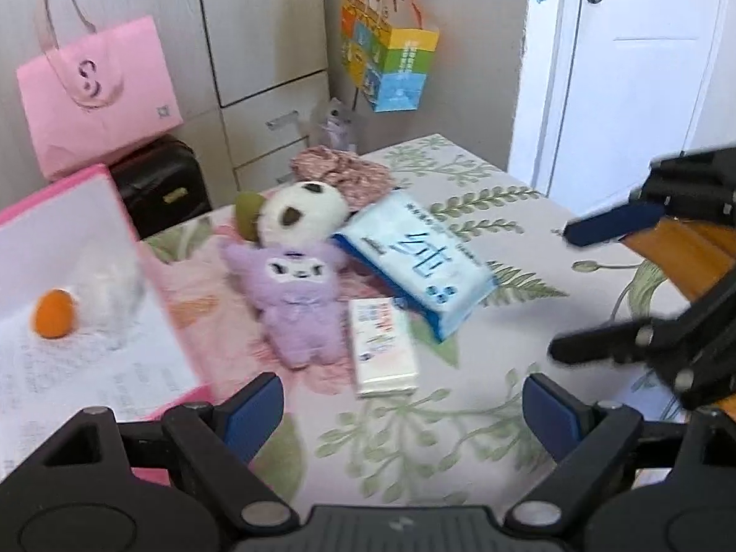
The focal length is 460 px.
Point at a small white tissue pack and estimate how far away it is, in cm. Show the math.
Position in the image: (384, 346)
Edges: (351, 349), (413, 343)
Span in the image = √((413 - 351)² + (349 - 343)²) = 62 px
Real span ≈ 4.4 cm
Depth = focal length × real span / span in the image = 460 × 4.4 / 62 = 32.6 cm
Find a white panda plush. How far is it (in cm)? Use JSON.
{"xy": [303, 210], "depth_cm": 37.9}
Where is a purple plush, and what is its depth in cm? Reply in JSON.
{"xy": [300, 299], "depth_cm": 33.1}
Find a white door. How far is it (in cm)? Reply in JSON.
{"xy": [628, 33], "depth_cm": 85.1}
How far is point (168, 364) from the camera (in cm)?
32.5
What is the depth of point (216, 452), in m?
0.08
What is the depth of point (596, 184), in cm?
114.4
